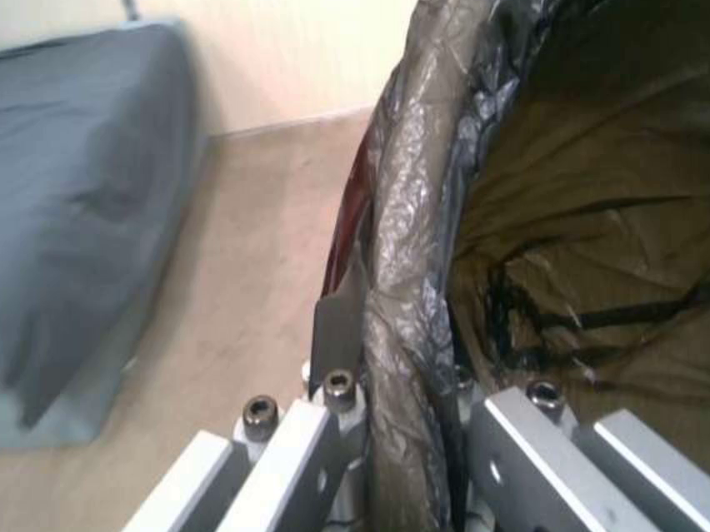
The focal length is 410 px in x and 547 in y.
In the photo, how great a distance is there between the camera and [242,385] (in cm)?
73.4

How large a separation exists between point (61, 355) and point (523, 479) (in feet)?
2.16

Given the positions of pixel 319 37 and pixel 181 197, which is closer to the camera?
pixel 181 197

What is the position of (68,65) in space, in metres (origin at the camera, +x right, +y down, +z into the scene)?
(-0.655, -0.345, 0.900)

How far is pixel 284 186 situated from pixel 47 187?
577 mm

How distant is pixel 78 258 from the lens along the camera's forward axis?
0.59 meters

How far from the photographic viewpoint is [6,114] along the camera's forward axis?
761mm

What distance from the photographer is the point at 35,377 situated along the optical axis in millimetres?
520

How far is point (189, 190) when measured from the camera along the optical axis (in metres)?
1.07

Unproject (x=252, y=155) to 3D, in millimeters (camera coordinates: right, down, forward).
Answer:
(-307, -246, 1200)

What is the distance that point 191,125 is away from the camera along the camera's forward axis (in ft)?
3.42

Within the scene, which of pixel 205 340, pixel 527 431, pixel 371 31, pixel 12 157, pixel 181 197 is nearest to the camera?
pixel 527 431

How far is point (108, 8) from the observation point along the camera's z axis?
1075 millimetres

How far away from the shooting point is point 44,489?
2.104ft

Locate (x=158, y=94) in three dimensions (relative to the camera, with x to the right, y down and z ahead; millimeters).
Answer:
(-433, -284, 880)

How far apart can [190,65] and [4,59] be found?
456 millimetres

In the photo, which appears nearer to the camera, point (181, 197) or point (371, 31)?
point (181, 197)

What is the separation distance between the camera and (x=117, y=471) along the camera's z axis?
25.78 inches

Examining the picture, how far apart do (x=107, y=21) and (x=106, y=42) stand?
0.549 ft

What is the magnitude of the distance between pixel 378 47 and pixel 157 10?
61.2 cm

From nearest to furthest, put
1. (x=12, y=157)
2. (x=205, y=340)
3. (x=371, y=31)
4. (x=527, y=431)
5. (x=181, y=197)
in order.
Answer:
(x=527, y=431) < (x=12, y=157) < (x=205, y=340) < (x=181, y=197) < (x=371, y=31)

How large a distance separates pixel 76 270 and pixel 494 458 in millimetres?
669

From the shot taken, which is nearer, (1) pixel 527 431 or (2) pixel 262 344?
(1) pixel 527 431
